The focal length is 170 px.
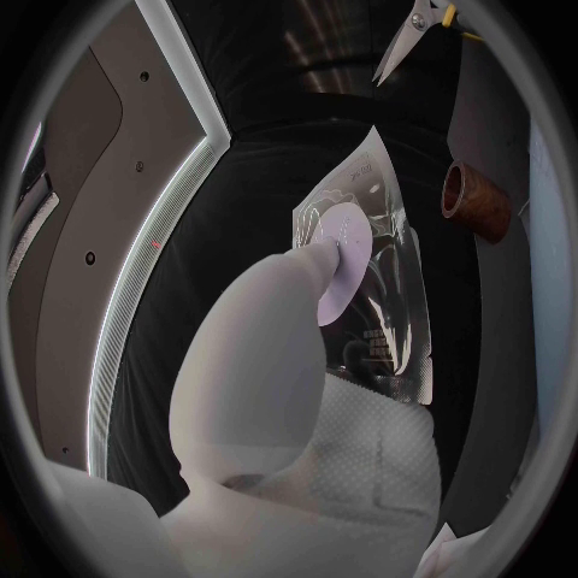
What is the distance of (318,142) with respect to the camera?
0.905 meters

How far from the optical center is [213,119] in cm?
102.8

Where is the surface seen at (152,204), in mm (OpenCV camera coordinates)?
(-1039, -515, 899)

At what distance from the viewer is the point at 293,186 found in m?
0.835

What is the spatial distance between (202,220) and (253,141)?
2.404 feet

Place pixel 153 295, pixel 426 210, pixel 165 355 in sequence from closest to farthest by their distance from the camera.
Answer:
pixel 426 210 < pixel 165 355 < pixel 153 295

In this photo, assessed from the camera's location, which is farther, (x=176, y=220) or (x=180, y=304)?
(x=176, y=220)

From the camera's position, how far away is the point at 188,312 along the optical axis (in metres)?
0.767

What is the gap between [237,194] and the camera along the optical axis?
0.963m

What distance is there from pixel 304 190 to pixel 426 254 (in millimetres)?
634

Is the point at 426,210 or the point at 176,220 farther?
the point at 176,220

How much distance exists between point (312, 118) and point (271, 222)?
0.773 metres

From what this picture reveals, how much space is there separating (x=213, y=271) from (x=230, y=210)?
0.347 metres

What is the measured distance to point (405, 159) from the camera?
657 millimetres

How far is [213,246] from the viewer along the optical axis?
0.867m

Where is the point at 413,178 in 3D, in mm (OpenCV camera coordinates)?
(635, -457, 624)

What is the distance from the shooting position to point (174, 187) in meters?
1.007

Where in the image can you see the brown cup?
(476, 202)
